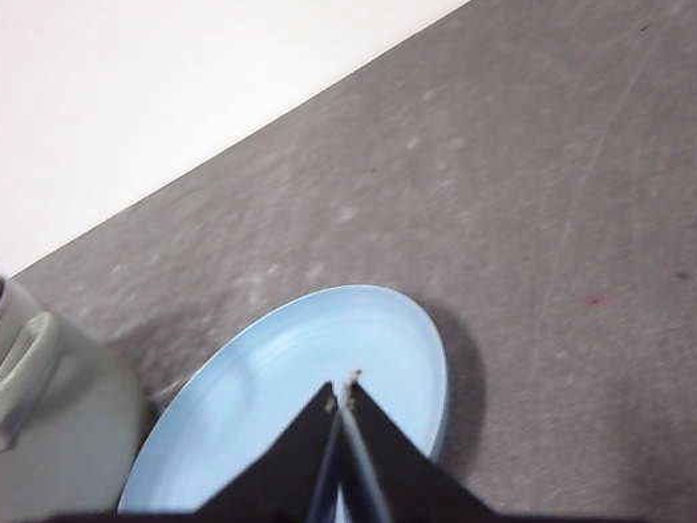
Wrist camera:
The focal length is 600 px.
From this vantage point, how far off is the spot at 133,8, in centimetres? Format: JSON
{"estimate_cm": 72.4}
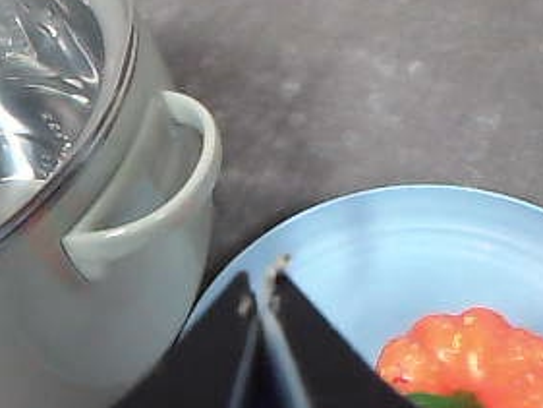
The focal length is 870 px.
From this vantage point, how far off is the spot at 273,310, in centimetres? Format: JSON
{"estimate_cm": 11.4}
